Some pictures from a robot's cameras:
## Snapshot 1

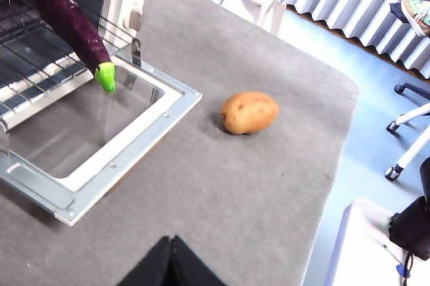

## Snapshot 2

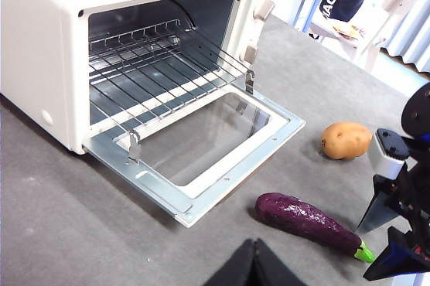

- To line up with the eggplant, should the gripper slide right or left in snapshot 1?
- left
